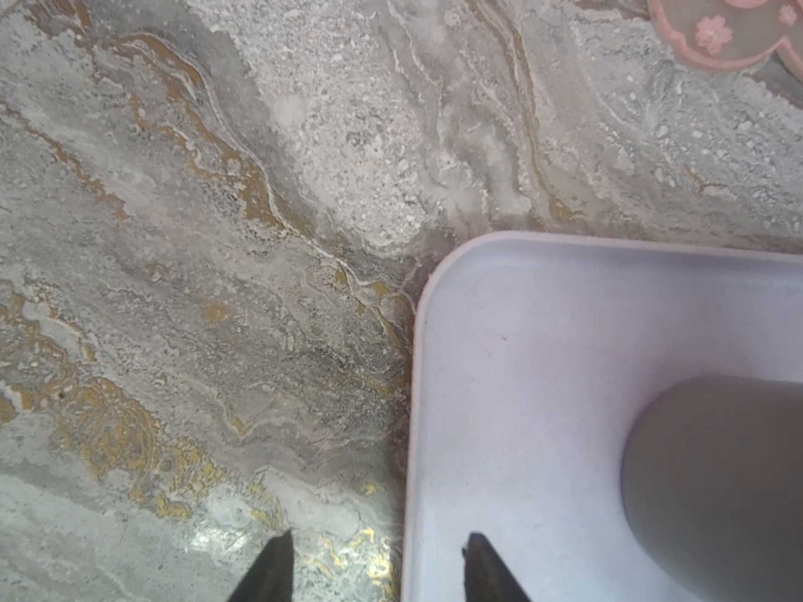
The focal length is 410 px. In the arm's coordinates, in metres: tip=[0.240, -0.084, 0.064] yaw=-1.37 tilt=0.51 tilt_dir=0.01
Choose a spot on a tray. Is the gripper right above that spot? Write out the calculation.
Tray: pixel (526, 344)
Going straight down, the gripper lands at: (359, 476)
Gap right in the image ≈ 0.063 m
Gap up in the image ≈ 0.045 m
Image right, in the arm's axes = (cos(yaw), sin(yaw)) = (cos(-1.37), sin(-1.37)) = (0.199, -0.980)
Image up, in the arm's axes = (-sin(yaw), cos(yaw)) = (0.980, 0.199)
Move = gap right · image right + gap up · image up = 0.063 · (0.199, -0.980) + 0.045 · (0.980, 0.199) = (0.057, -0.053) m
New position = tip + move = (0.240, -0.084) + (0.057, -0.053) = (0.297, -0.137) m
Distance to move = √(0.057² + (-0.053)²) = 0.078 m
Lined up (within 0.02 m)? 0.078 ≥ 0.02, so no
